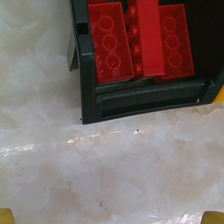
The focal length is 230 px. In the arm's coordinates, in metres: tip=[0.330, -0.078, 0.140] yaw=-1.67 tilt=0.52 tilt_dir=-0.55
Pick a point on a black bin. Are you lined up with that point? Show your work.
Black bin: pixel (87, 82)
Spot straight below the gripper: (74, 175)
Gap right in the image ≈ 0.001 m
Gap up in the image ≈ 0.071 m
Image right, in the arm's axes = (cos(yaw), sin(yaw)) = (cos(-1.67), sin(-1.67)) = (-0.099, -0.995)
Image up, in the arm's axes = (-sin(yaw), cos(yaw)) = (0.995, -0.099)
Move = gap right * image right + gap up * image up = 0.001 * (-0.099, -0.995) + 0.071 * (0.995, -0.099) = (0.071, -0.008) m
New position = tip + move = (0.330, -0.078) + (0.071, -0.008) = (0.401, -0.086) m
Distance to move = sqrt(0.071^2 + (-0.008)^2) = 0.071 m
Lined up (within 0.02 m)? 0.071 >= 0.02, so no
